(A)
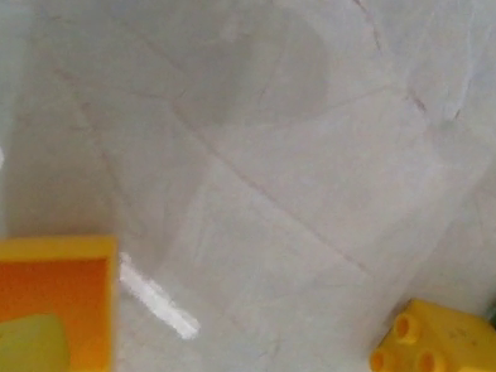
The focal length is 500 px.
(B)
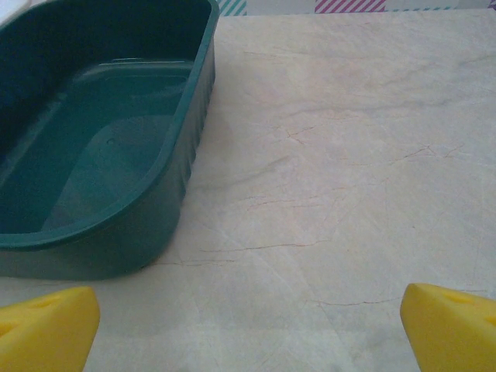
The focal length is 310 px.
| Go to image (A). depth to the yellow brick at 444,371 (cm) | 15.1 |
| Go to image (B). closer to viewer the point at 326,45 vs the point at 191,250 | point at 191,250 |
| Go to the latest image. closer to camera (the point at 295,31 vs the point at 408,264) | point at 408,264 |
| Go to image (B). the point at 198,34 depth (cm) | 26.2 |
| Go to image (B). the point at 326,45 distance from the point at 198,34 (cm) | 13.8 |
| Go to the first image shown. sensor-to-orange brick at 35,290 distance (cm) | 11.5 |
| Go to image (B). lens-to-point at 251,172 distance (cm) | 21.1 |
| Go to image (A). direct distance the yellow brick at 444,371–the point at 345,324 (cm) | 3.5 |
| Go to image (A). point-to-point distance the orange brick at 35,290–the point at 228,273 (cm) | 5.4 |
